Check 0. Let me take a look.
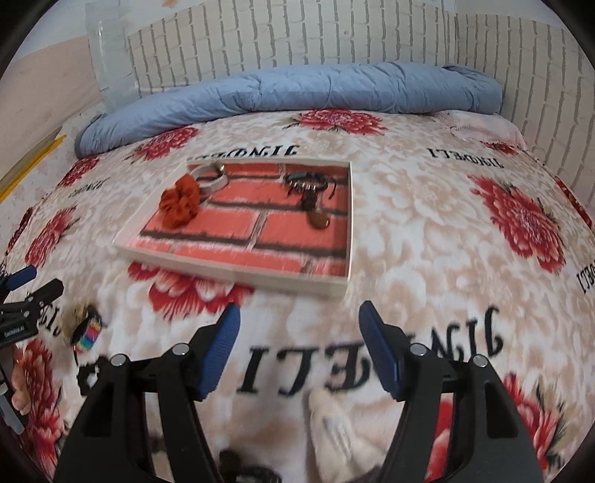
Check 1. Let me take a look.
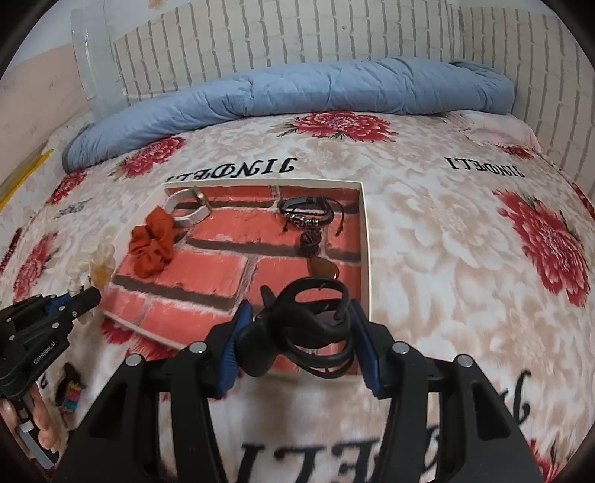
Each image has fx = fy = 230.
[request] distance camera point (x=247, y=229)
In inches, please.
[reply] 11.4
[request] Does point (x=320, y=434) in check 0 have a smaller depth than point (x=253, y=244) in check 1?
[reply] Yes
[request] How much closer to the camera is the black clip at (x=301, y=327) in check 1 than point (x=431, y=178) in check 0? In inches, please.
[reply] 11.5
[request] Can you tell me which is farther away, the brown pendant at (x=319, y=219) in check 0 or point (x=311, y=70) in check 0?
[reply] point (x=311, y=70) in check 0
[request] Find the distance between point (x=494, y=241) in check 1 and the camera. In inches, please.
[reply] 9.1
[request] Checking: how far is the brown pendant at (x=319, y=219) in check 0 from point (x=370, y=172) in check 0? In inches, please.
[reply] 6.2
